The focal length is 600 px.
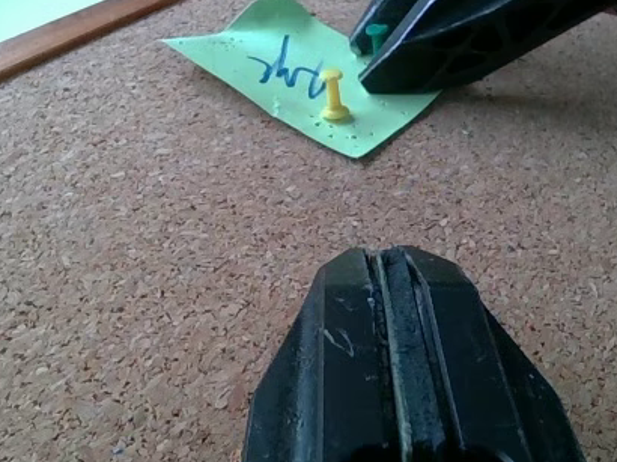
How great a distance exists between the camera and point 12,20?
0.764 ft

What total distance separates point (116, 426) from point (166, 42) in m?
0.129

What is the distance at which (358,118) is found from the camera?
16.3 cm

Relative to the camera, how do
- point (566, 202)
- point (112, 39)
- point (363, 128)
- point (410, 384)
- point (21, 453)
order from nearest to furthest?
point (410, 384) < point (21, 453) < point (566, 202) < point (363, 128) < point (112, 39)

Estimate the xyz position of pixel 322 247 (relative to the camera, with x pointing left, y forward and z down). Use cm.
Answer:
(-0.3, 12.8, 0.4)

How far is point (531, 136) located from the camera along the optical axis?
157mm

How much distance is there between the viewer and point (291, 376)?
3.00 inches

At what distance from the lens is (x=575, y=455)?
6.2cm

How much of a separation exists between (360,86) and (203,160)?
0.054 m

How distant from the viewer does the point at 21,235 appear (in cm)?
13.2

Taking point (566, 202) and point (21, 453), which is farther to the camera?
point (566, 202)

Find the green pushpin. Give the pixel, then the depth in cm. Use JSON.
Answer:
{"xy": [375, 38], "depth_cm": 17.9}

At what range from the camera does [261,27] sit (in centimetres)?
20.0

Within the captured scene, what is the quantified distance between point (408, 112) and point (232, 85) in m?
0.052

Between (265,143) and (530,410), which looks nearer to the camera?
(530,410)

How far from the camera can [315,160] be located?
0.151m

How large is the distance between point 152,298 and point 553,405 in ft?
0.254

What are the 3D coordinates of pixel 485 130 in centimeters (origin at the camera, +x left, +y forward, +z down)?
(-4.8, 15.9, -2.7)
